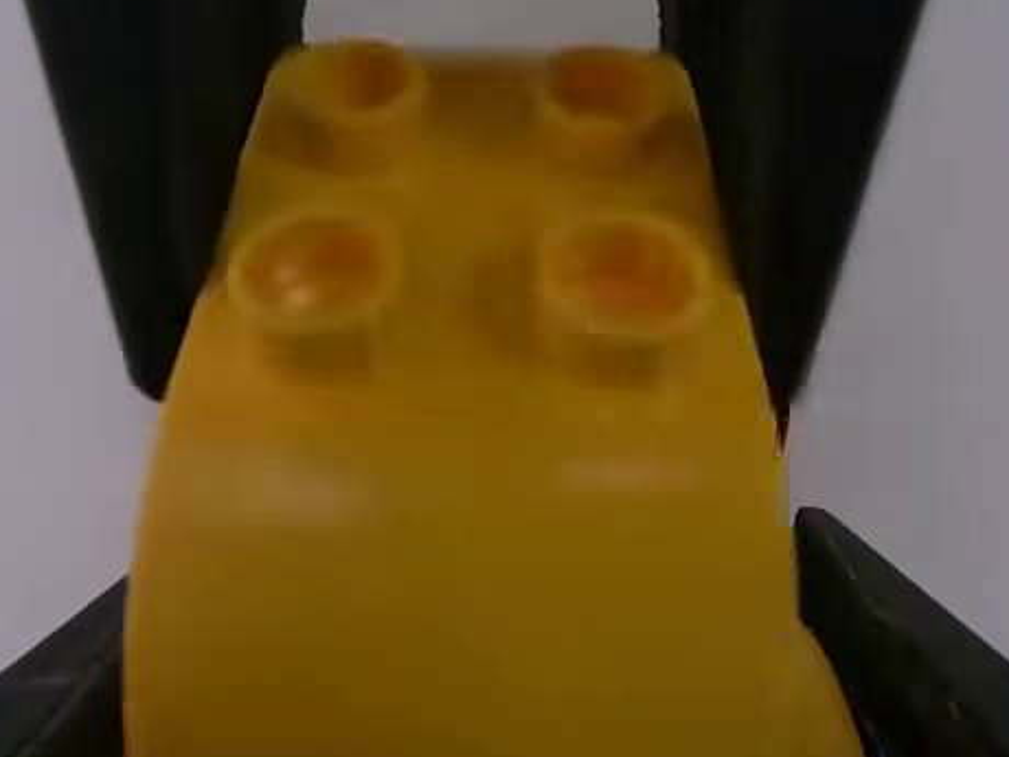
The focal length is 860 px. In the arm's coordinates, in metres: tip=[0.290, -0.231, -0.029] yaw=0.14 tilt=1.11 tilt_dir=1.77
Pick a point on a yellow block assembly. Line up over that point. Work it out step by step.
Yellow block assembly: at (485, 578)
Where the gripper would land: (497, 564)
Error right in the image: about 0.005 m
Error up in the image: about -0.014 m
Image right, in the arm's axes = (cos(yaw), sin(yaw)) = (cos(0.14), sin(0.14)) = (0.990, 0.140)
Image up, in the arm's axes = (-sin(yaw), cos(yaw)) = (-0.140, 0.990)
Move = error right * image right + error up * image up = 0.005 * (0.990, 0.140) + (-0.014) * (-0.140, 0.990) = (0.007, -0.013) m
Target = tip + move = (0.290, -0.231) + (0.007, -0.013) = (0.297, -0.244) m
Distance to move = sqrt(0.007^2 + (-0.013)^2) = 0.015 m
Lined up before moving (within 0.02 m)? 0.015 < 0.02, so yes
